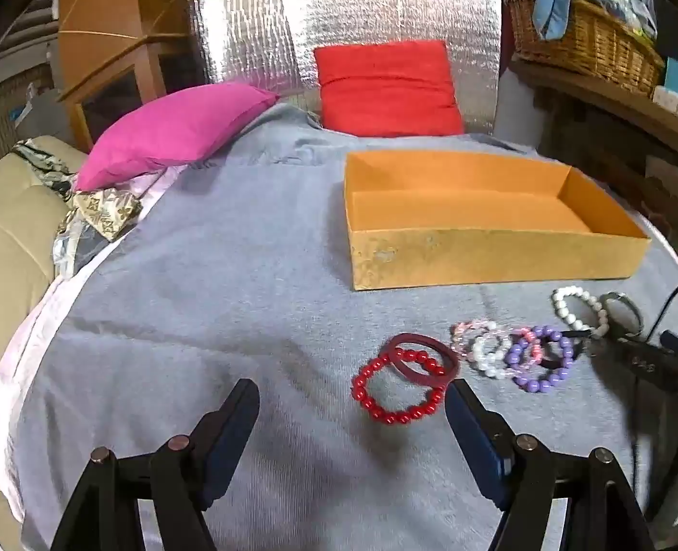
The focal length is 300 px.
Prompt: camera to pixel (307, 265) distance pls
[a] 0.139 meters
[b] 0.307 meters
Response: b

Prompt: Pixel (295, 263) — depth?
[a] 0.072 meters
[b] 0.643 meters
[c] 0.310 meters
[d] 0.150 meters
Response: c

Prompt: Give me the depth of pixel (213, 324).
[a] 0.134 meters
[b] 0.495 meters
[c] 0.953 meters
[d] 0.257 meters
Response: d

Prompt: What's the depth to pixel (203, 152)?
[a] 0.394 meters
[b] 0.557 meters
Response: a

